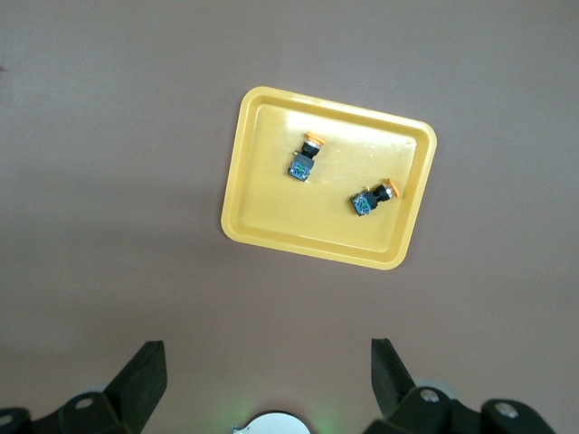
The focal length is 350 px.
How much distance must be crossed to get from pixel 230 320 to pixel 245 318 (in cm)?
3.0

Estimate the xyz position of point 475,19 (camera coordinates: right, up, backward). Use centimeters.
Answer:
(30.2, 32.7, -56.9)

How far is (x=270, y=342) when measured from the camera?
68.8cm

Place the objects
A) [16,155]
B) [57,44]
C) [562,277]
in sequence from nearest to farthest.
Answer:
1. [57,44]
2. [16,155]
3. [562,277]

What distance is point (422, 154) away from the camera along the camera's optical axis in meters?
0.608

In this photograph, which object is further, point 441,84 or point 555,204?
point 555,204

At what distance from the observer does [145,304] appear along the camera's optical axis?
67.1cm

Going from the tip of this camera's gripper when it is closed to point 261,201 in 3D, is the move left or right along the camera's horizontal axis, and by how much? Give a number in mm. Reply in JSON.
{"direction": "left", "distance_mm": 43}

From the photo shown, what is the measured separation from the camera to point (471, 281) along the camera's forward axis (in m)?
0.664

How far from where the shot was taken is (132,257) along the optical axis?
651 mm

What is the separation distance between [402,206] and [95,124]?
559 millimetres

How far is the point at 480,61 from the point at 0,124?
82.7 cm

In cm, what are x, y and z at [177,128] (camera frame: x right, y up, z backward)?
(-19.7, 15.5, -60.3)

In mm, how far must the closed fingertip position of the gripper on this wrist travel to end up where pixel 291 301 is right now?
517

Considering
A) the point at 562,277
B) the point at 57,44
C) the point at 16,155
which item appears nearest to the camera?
the point at 57,44

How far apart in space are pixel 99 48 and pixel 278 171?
1.181 feet

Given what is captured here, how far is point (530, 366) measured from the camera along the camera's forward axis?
703 millimetres

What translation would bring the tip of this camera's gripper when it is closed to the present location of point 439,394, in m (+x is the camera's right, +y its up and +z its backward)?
(0.055, 0.007, 0.061)

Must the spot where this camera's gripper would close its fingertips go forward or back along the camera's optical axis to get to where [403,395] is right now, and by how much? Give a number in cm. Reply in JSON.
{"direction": "back", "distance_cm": 5.2}

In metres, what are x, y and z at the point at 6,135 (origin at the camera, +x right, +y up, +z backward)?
(-0.496, 0.145, -0.603)

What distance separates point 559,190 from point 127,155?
2.549 ft

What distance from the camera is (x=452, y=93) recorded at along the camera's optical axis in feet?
1.946

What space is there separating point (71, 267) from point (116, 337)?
16.3cm

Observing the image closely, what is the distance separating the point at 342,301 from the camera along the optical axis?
26.43 inches

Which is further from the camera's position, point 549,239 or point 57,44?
point 549,239

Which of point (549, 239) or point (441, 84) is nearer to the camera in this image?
point (441, 84)

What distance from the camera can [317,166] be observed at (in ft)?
2.036
